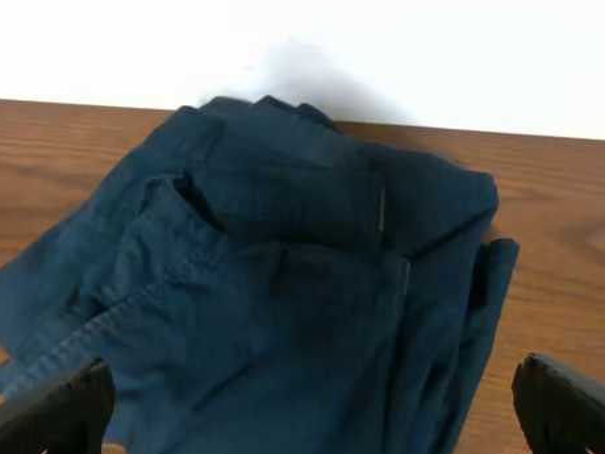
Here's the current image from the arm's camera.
From the camera's viewpoint, the farther of the surface at x=301, y=96 and the surface at x=405, y=212 is the surface at x=301, y=96.
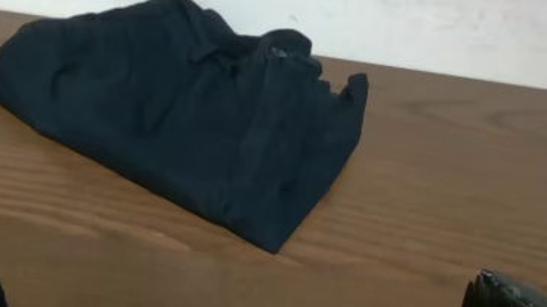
From the camera's viewpoint, the farther of the surface at x=119, y=110 and the surface at x=68, y=214 is the surface at x=119, y=110.
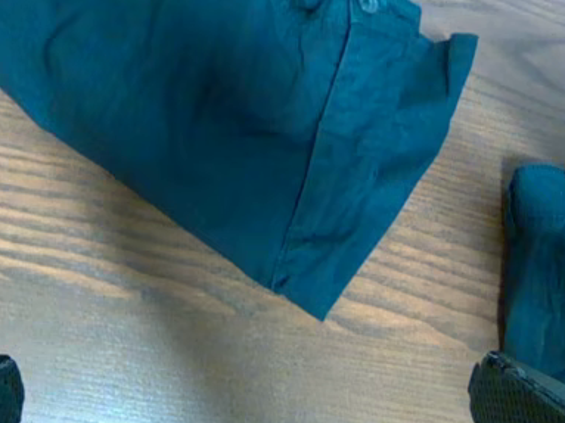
From the camera's viewpoint, the farther of the surface at x=112, y=168 and the surface at x=505, y=196 is the surface at x=505, y=196.
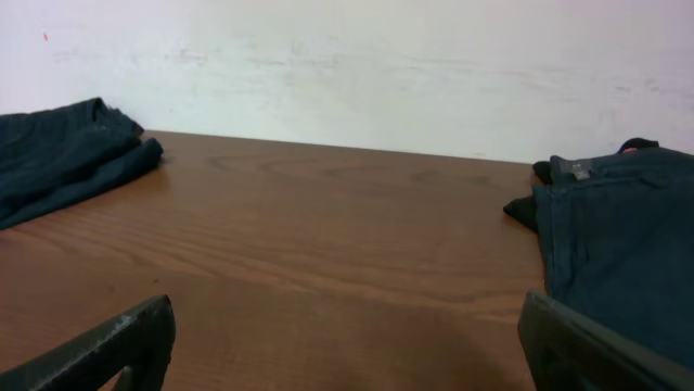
From the camera's viewpoint, the farther of the surface at x=486, y=339 and the surface at x=645, y=152 is the surface at x=645, y=152.
